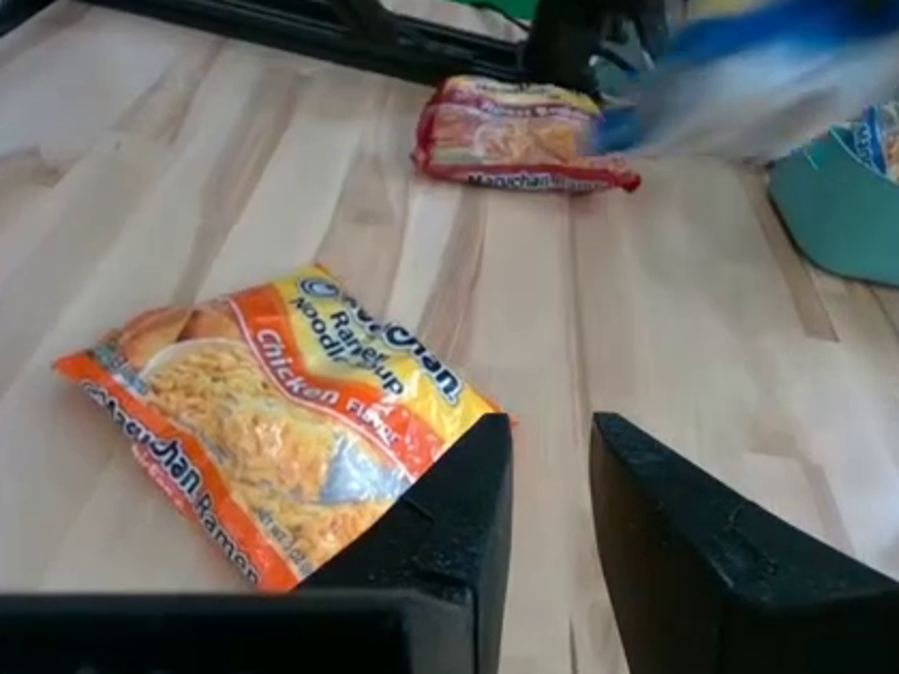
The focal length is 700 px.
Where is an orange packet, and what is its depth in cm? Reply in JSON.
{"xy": [279, 422], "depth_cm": 23.9}
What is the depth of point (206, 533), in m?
0.240
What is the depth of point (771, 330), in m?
0.406
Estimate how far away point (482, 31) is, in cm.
62.0
